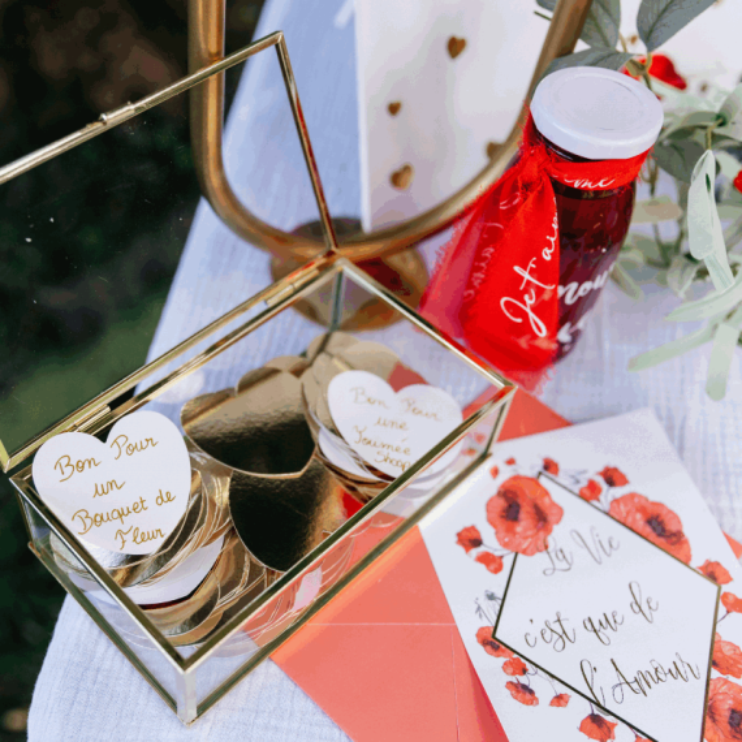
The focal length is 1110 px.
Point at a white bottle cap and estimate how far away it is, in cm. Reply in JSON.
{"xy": [596, 113], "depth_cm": 44.0}
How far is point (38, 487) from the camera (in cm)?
43.0
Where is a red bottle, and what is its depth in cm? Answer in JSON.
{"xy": [594, 211], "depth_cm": 46.8}
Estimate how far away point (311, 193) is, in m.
0.518
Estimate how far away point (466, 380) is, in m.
0.529
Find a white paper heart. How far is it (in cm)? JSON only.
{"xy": [117, 483], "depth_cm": 44.4}
